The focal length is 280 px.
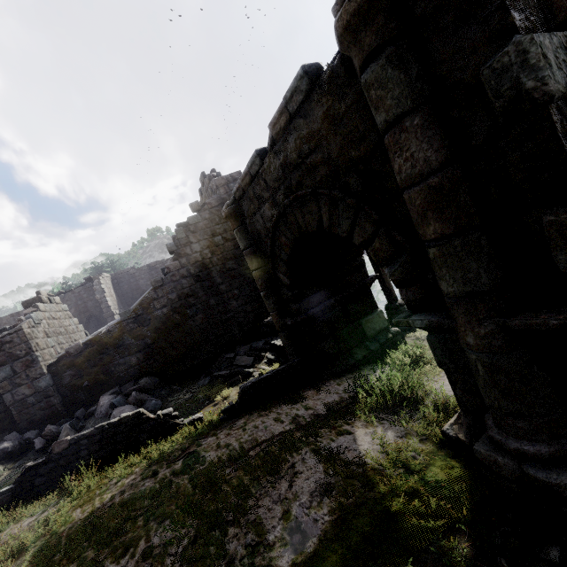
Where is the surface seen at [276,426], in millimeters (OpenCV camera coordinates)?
(-132, 2847, 5641)

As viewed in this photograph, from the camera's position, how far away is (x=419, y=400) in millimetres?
5336

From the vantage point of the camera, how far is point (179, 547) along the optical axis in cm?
345

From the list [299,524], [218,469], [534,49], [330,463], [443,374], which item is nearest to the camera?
[534,49]

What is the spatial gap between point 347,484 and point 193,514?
6.96 ft

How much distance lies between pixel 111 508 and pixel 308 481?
3119 millimetres

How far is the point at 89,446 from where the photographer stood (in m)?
6.14

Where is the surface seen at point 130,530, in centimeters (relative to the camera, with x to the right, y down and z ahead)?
(-214, 345, 396)

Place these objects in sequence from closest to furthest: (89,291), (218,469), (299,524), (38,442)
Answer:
1. (299,524)
2. (218,469)
3. (38,442)
4. (89,291)

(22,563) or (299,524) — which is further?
(22,563)

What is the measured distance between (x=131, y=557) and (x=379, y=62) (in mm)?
6233

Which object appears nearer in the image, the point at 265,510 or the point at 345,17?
the point at 345,17

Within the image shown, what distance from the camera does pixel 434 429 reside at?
4.35 metres

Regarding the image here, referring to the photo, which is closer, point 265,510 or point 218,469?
point 265,510

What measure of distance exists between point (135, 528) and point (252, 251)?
5.90 meters

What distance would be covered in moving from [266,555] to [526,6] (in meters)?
5.67

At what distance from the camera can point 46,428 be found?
29.0 ft

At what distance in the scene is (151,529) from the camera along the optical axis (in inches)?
152

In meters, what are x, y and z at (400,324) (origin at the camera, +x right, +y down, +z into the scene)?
(1.62, 0.57, 3.94)

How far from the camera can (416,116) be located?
2.71 metres

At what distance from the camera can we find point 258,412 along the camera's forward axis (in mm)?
6406

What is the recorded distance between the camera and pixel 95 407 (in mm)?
9398

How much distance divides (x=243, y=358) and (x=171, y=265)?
4.98 metres
